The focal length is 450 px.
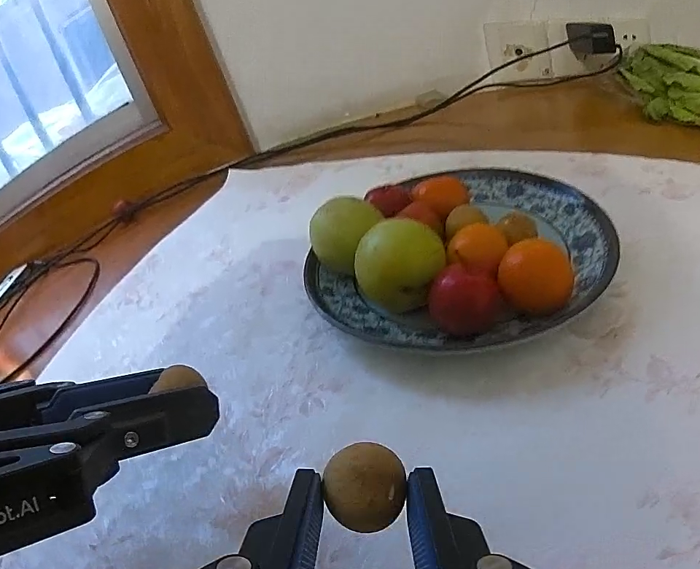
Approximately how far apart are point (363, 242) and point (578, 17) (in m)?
0.555

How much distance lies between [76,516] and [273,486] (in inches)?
3.97

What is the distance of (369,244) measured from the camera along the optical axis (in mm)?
215

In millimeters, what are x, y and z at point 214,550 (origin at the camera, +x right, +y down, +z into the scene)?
(-57, 104, 152)

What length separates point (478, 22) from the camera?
51.4 centimetres

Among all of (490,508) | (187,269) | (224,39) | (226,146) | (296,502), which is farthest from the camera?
(226,146)

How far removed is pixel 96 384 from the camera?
152 mm

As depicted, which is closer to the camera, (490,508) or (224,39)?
(490,508)

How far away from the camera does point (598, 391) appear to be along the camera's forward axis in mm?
162

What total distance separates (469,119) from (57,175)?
2.151ft

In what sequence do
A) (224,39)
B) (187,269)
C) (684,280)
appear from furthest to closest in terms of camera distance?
(224,39)
(187,269)
(684,280)

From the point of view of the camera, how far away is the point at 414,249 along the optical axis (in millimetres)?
207

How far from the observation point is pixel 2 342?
0.423 meters

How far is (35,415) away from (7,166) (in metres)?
0.938

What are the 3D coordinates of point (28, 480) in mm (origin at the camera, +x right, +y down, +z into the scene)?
(-71, 38, 73)

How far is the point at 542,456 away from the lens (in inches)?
5.81

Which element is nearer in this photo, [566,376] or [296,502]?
[296,502]

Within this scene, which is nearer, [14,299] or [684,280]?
[684,280]

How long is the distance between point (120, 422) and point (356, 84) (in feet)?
1.774

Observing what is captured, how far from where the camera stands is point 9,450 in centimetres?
8.7

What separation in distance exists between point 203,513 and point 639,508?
17.5cm

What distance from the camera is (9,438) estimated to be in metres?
0.088

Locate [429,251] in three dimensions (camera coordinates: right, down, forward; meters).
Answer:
(0.037, -0.016, 0.208)
